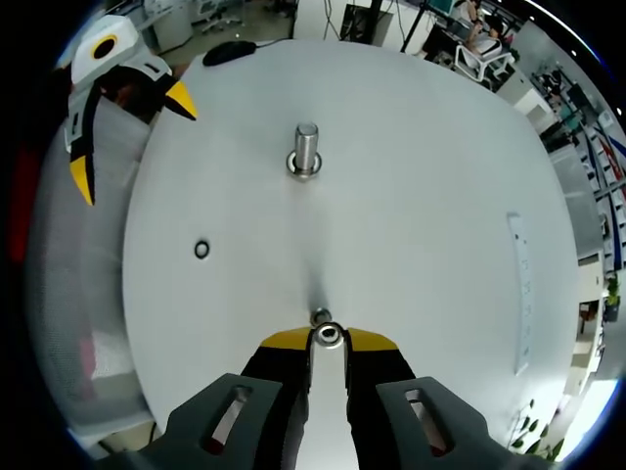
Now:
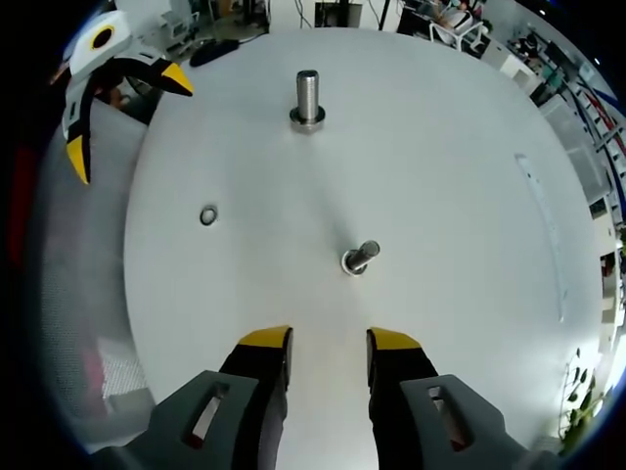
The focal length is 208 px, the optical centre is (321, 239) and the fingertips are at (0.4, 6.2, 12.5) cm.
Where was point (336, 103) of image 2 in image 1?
[337, 146]
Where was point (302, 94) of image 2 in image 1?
[300, 148]
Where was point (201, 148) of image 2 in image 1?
[200, 176]
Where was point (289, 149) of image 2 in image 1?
[282, 195]
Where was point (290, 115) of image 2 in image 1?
[287, 161]
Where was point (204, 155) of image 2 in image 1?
[203, 185]
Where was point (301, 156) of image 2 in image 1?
[292, 206]
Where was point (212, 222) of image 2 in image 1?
[205, 256]
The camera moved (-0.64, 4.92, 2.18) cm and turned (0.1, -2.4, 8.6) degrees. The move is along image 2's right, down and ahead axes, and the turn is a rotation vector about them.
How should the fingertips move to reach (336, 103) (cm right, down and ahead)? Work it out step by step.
Same point in image 1: (337, 146)
Lens distortion: too large to triangulate
Depth by eye ≈ 20.7 cm
Right of the camera ≈ 1.9 cm
Down from the camera ≈ -16.0 cm
From the fingertips = (right, down, depth) - fingertips = (1.9, -16.0, 20.7) - (0.4, 6.2, 12.5) = (1.5, -22.2, 8.2) cm
Would the fingertips close on that exact spot? no
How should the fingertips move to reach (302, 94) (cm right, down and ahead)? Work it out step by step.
Same point in image 1: (300, 148)
Lens distortion: too large to triangulate
Depth by eye ≈ 14.9 cm
Right of the camera ≈ -1.6 cm
Down from the camera ≈ -12.6 cm
From the fingertips = (right, down, depth) - fingertips = (-1.6, -12.6, 14.9) - (0.4, 6.2, 12.5) = (-2.0, -18.8, 2.4) cm
Would the fingertips close on that exact spot? no
